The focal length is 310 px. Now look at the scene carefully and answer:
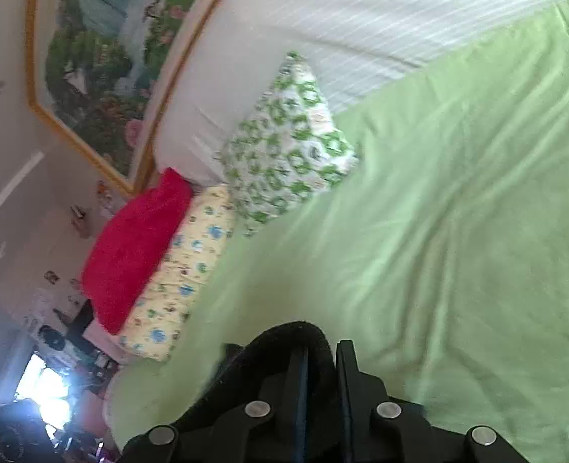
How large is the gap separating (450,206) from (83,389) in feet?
10.197

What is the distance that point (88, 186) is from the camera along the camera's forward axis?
191.3 cm

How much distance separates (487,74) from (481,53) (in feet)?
0.132

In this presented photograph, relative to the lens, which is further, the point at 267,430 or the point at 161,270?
the point at 161,270

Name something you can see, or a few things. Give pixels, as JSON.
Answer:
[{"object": "framed landscape painting", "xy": [119, 24]}]

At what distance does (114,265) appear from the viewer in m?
0.723

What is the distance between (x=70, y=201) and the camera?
237.0 centimetres

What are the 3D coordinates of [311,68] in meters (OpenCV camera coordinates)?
(0.038, -0.277, 0.478)

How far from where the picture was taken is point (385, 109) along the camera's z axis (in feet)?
1.417

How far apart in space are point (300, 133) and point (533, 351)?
17.83 inches

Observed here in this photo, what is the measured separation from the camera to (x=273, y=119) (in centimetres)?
53.3

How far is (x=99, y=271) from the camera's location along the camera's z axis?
28.99 inches

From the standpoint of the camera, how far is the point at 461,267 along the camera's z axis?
0.656ft

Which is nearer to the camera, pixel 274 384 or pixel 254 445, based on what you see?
pixel 254 445

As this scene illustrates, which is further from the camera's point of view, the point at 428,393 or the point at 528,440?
the point at 428,393

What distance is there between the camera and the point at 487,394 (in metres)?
0.118

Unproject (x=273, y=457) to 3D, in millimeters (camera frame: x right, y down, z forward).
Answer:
(-4, 55, 62)

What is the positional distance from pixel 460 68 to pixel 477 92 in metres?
0.054
